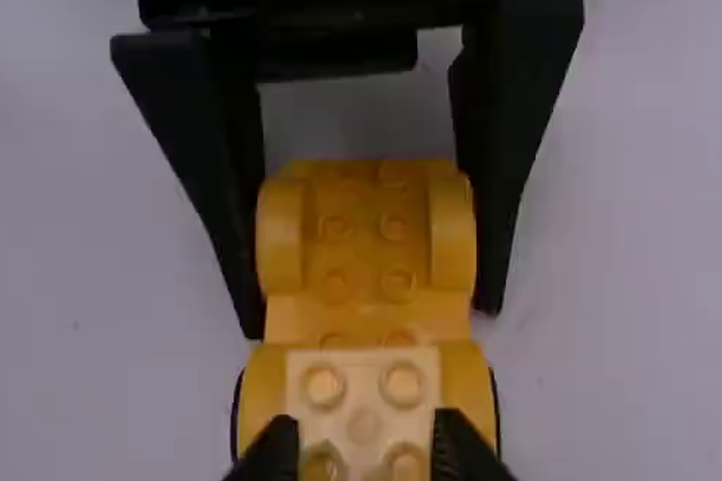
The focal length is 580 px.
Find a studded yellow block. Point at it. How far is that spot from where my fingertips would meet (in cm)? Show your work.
Where the fingertips would meet: pixel (370, 444), depth ≈ 9.5 cm
Studded yellow block: pixel (366, 243), depth ≈ 15.1 cm
Ahead = object depth − fingertip depth = 15.1 − 9.5 = 5.6 cm
Right of the fingertips ≈ -0.1 cm
Down from the fingertips ≈ -3.2 cm
Distance = √(ahead² + right² + down²) = √(5.6² + (-0.1)² + (-3.2)²) = 6.5 cm
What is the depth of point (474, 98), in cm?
13.9
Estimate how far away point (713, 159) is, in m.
0.187
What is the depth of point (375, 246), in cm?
15.1
